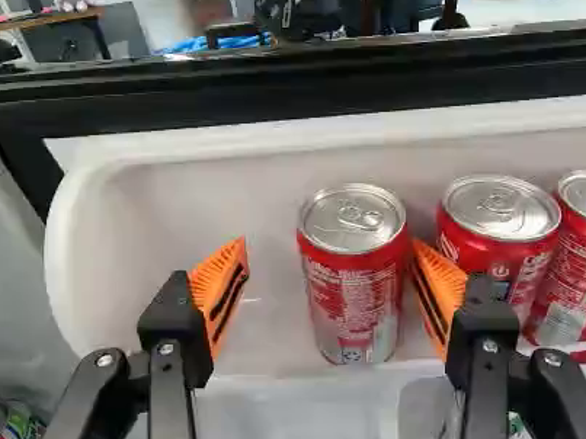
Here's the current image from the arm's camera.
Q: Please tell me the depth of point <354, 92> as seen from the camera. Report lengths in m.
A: Roughly 0.161 m.
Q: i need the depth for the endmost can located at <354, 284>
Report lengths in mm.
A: Roughly 167 mm.
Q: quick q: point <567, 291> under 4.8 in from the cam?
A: No.
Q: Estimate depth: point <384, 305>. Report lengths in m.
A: Roughly 0.181 m.
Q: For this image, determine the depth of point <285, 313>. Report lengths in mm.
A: Roughly 234 mm.
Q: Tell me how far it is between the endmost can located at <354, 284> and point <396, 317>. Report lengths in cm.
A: Roughly 4.5 cm.
